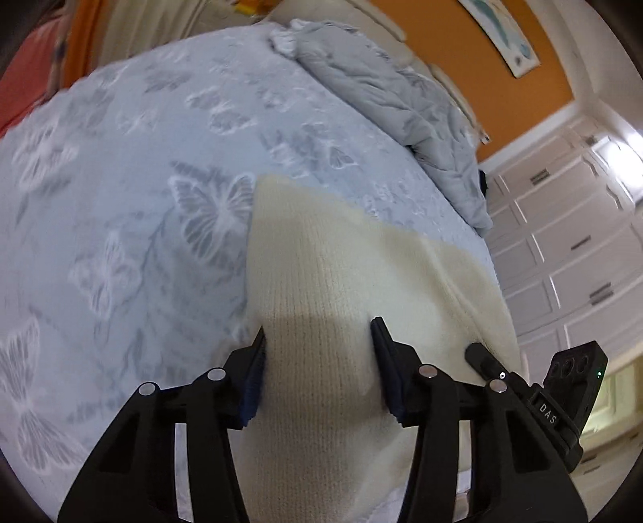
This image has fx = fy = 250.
Input: Which would the camera see as farther away: the spot at pixel <373, 404> or the spot at pixel <178, 270>?
Output: The spot at pixel <178, 270>
Input: Camera distance of the spot at pixel <474, 233>? (Unit: inches) Roughly is fine.
Output: About 45 in
Input: When you look at this picture and think about how far things are from the camera, which would you say is nearer, the spot at pixel <263, 119> or the spot at pixel <160, 215>?
Output: The spot at pixel <160, 215>
Input: Say the depth of the spot at pixel <267, 53>. (Unit: inches) Roughly is fine.
Output: About 22 in
